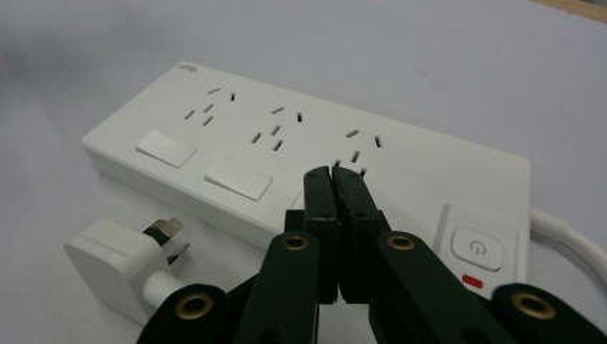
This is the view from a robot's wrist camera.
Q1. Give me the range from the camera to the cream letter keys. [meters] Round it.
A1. not visible

Q2. closest to cam between point (89, 52) and point (78, 248)?
A2. point (78, 248)

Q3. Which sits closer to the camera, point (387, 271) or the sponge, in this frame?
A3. not in frame

